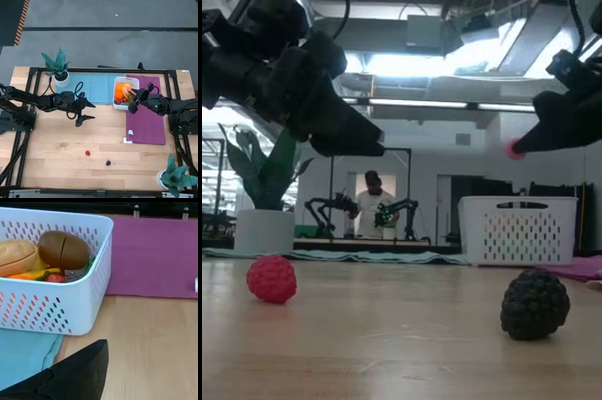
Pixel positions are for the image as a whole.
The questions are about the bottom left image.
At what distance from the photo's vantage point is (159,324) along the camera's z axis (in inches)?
11.27

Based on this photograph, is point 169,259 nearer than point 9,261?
No

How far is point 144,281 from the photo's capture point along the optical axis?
0.344m

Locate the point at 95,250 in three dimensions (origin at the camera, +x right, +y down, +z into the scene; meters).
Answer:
(-0.003, -0.072, 0.349)

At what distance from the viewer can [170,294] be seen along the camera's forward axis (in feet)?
1.049

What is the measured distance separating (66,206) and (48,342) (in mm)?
372

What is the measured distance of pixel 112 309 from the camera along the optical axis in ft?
1.031

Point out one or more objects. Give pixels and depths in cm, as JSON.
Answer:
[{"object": "produce", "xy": [31, 255], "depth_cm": 30.7}]

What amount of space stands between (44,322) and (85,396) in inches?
7.82

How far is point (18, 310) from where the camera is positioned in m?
0.265

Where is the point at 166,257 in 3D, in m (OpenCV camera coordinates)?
(0.110, -0.072, 0.383)

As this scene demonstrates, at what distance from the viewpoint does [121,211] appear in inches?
20.76

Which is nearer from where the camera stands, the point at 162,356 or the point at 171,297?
the point at 162,356

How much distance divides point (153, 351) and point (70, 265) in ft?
0.500

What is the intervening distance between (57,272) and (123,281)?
3.55 inches

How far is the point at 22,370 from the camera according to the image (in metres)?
0.258

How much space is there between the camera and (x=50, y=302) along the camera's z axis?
24.4 centimetres

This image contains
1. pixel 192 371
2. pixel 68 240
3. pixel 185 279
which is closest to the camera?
pixel 192 371
